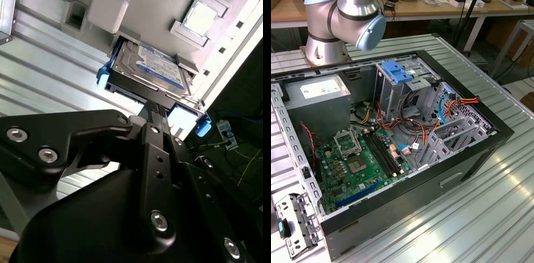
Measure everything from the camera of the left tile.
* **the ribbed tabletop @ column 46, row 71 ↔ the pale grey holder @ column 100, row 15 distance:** 0.217 m
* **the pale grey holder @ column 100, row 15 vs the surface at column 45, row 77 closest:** the pale grey holder @ column 100, row 15
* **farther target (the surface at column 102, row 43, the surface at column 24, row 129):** the surface at column 102, row 43
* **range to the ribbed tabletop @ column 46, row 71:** 0.362 m
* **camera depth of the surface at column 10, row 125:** 0.076 m
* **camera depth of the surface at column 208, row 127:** 0.208 m
